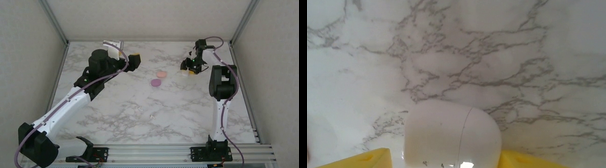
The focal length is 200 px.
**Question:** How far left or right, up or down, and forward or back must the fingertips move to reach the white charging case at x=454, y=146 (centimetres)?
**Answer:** right 0.3 centimeters, then up 1.4 centimeters, then back 0.8 centimeters

